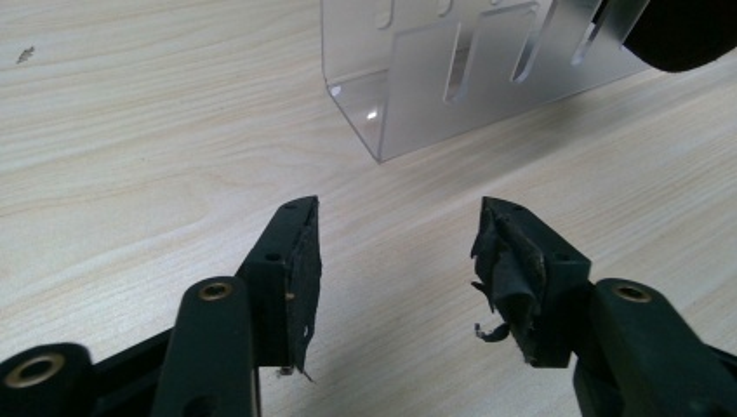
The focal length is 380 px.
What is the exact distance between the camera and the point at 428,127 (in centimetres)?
18.2

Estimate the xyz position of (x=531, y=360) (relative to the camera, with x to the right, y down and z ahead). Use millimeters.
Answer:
(34, 32, 79)

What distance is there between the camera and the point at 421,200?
0.18m

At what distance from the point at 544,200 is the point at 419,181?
0.203 ft

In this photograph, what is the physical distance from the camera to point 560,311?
75 mm

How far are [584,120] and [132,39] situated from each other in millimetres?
280

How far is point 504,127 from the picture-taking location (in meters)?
0.21

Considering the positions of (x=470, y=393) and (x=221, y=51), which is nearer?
(x=470, y=393)

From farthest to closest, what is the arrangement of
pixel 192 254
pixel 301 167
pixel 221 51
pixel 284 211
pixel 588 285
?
pixel 221 51, pixel 301 167, pixel 192 254, pixel 284 211, pixel 588 285

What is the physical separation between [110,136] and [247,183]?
0.08 metres

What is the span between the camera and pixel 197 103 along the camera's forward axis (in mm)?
205

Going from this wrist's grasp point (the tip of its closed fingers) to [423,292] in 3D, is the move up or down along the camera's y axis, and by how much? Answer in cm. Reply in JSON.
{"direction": "down", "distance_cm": 2.6}

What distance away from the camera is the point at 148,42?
0.23 meters

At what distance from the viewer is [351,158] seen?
190 millimetres

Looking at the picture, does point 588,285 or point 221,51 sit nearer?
point 588,285

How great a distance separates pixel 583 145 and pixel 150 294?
8.78 inches

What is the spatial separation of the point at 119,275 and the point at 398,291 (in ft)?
0.36

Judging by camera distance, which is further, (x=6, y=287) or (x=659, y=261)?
(x=659, y=261)

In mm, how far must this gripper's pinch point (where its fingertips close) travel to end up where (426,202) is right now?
67

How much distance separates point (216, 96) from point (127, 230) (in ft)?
0.29

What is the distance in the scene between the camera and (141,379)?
0.06m

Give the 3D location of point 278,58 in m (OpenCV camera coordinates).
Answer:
(-0.056, -0.093, 0.233)

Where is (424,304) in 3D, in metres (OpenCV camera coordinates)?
(0.022, 0.038, 0.150)

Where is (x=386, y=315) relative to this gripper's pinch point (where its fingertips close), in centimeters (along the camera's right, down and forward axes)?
(-0.3, 3.4, 3.3)

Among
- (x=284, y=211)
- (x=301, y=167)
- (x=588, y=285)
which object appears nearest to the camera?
(x=588, y=285)

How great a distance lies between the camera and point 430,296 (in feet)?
0.50

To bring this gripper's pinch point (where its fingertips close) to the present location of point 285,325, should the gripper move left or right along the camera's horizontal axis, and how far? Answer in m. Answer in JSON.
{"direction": "left", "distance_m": 0.026}
